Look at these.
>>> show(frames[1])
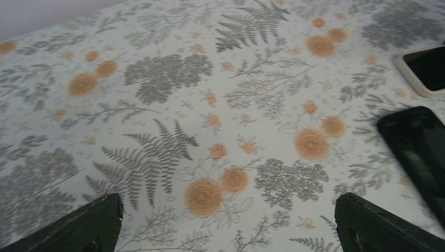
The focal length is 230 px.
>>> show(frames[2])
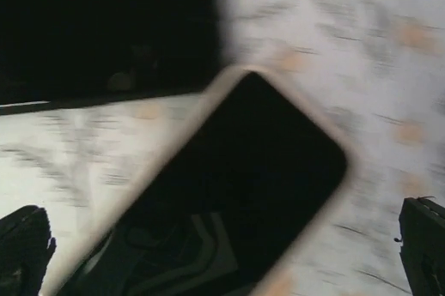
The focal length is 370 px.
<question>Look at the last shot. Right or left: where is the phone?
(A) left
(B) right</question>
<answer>A</answer>
